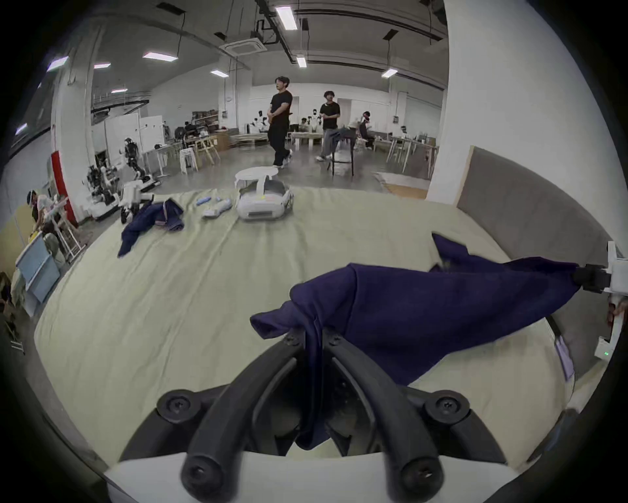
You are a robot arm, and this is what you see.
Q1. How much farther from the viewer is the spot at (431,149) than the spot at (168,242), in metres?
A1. 2.739

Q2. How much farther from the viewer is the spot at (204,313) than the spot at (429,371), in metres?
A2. 0.076

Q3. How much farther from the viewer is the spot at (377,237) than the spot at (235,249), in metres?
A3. 0.072

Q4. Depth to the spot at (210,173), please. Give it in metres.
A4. 3.059

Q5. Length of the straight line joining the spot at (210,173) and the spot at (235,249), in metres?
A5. 3.511

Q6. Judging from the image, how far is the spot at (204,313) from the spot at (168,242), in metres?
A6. 0.346

